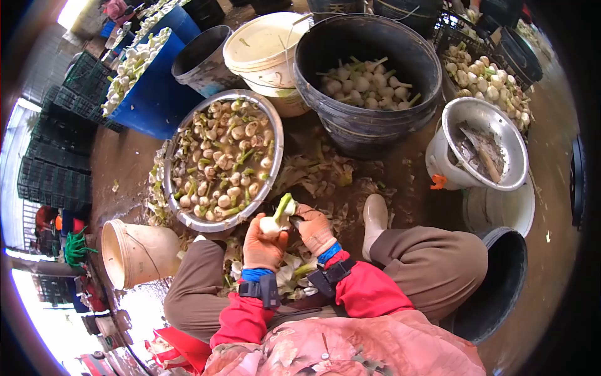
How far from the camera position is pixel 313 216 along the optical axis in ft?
1.307

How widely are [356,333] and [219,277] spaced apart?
0.465 metres

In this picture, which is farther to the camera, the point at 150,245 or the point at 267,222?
the point at 150,245

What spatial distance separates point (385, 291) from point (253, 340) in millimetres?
261

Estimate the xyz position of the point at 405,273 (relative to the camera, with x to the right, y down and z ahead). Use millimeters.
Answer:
(211, 169, 287)

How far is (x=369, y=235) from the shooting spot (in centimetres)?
56.2

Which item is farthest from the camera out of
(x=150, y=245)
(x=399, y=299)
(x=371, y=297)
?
(x=150, y=245)

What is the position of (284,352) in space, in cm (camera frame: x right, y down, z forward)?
(-1.0, 22.2, 17.9)

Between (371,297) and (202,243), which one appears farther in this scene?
(202,243)

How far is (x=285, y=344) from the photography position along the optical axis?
197 mm

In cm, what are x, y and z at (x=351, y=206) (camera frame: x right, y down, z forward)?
(21.3, 8.4, 67.1)

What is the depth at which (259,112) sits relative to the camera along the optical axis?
67.2cm

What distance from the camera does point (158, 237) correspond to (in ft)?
2.346

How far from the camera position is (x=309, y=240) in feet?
1.230

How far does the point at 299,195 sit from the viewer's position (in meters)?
0.725

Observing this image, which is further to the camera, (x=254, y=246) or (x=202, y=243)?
(x=202, y=243)

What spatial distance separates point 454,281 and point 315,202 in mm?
549

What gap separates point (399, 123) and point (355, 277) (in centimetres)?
31.3

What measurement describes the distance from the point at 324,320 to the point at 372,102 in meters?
0.584

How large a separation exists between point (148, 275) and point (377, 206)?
0.976 m

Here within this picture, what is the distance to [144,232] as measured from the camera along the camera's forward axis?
2.116ft

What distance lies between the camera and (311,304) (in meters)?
0.464

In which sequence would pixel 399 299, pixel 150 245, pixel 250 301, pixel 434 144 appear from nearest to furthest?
pixel 399 299, pixel 250 301, pixel 434 144, pixel 150 245
